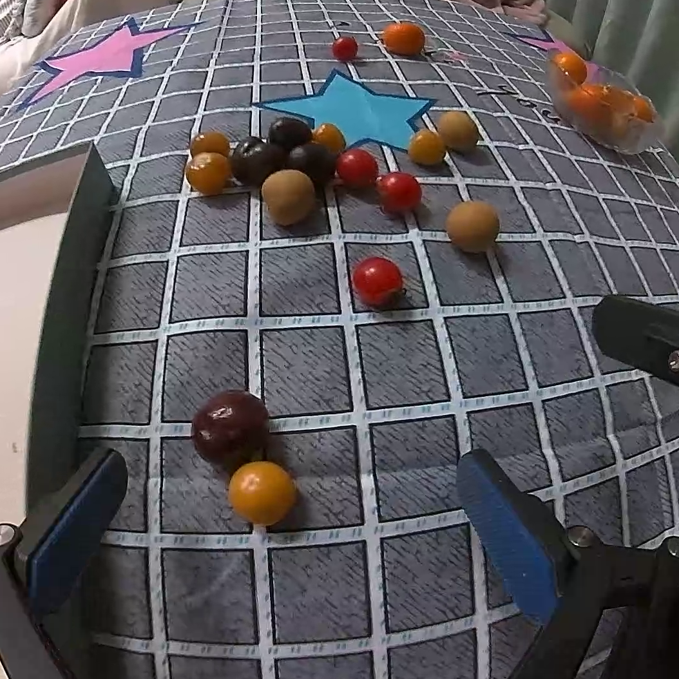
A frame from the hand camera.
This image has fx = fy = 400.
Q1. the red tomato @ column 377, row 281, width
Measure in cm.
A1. Around 2.1 centimetres.

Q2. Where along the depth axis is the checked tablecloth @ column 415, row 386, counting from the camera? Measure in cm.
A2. Around 14.8 centimetres.

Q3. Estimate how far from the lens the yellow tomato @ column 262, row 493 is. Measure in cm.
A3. Around 11.6 centimetres.

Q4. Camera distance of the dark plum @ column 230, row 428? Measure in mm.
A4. Around 124 millimetres.

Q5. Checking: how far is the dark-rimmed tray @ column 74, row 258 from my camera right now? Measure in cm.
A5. Around 15.3 centimetres.

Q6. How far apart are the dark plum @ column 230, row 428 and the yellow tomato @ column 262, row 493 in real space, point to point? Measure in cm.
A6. Around 2.3 centimetres.

